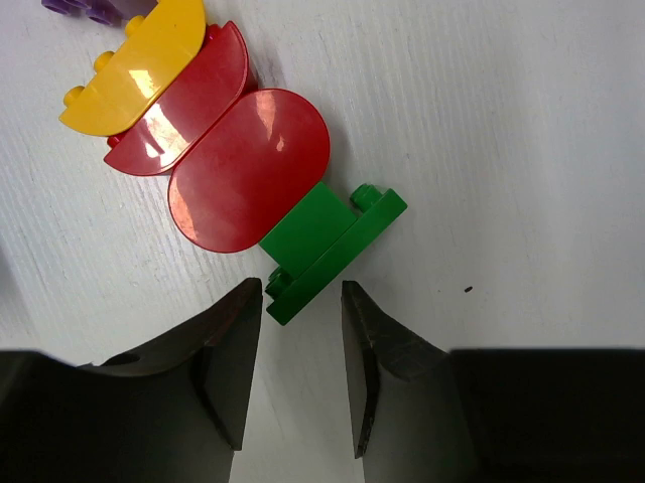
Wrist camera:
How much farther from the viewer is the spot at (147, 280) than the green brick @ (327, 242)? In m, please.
0.031
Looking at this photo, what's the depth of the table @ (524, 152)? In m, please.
0.170
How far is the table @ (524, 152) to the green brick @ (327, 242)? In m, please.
0.098
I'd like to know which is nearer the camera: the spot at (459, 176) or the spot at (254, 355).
spot at (254, 355)
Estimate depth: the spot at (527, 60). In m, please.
0.163
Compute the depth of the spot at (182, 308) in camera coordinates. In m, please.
0.176
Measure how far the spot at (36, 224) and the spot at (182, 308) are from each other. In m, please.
0.071
